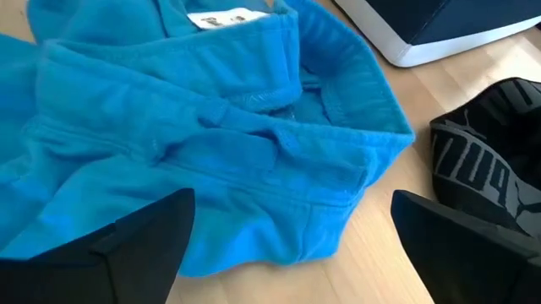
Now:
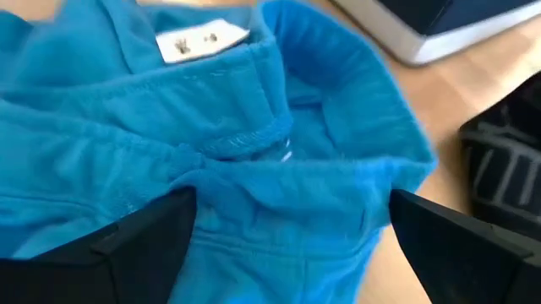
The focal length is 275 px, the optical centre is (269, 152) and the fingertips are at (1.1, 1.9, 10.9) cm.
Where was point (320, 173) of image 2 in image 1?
[333, 136]
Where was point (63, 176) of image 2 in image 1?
[106, 114]
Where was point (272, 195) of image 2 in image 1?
[292, 148]
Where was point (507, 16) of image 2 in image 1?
[477, 37]
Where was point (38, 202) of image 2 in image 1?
[85, 137]
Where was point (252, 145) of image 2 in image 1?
[270, 103]
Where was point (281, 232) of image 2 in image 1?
[294, 180]
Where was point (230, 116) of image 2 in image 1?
[256, 74]
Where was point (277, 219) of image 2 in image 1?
[292, 170]
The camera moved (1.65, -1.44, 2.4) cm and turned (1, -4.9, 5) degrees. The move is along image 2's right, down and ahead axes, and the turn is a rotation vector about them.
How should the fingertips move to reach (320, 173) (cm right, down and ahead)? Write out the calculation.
Match in image 1: (333, 136)
Lens distortion: small
Corrected for the turn = (333, 136) rotated by (-1, 4.9, -5) degrees = (357, 134)
Parallax in y = 134 - 173 = -39 px
Pixels from centre = 134 - 152 = -18 px
Depth = (focal length * move down - pixels from centre * move ahead) / parallax = (275 * (-1.44) - (-18) * 2.4) / (-39) = (-396 - (-43.2)) / (-39) = -352.8 / (-39) = 9.0 cm
Right of the camera = (x - centre x) * depth / focal length = (320 - 269) * 9.0 / 275 = 1.7 cm
Down from the camera = (y - centre y) * depth / focal length = (173 - 152) * 9.0 / 275 = 0.7 cm
Offset = (right, down, depth) - fingertips = (1.7, 0.7, 9.0) - (1.1, 1.9, 10.9) = (0.6, -1.2, -1.9) cm
Would closing now pinch that exact spot? maybe
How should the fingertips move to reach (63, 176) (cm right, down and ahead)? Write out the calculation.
Match in image 1: (106, 114)
Lens distortion: small
Corrected for the turn = (106, 114) rotated by (-1, 4.9, -5) degrees = (134, 133)
Parallax in x = 134 - 63 = 71 px
Pixels from centre = 134 - 269 = -135 px
Depth = (focal length * move right - pixels from centre * move ahead) / parallax = (275 * 1.65 - (-135) * 2.4) / 71 = (453.75 - (-324)) / 71 = 777.75 / 71 = 11.0 cm
Right of the camera = (x - centre x) * depth / focal length = (63 - 269) * 11.0 / 275 = -8.2 cm
Down from the camera = (y - centre y) * depth / focal length = (176 - 152) * 11.0 / 275 = 1.0 cm
Offset = (right, down, depth) - fingertips = (-8.2, 1.0, 11.0) - (1.1, 1.9, 10.9) = (-9.3, -0.9, 0.1) cm
Would closing now pinch that exact spot? no
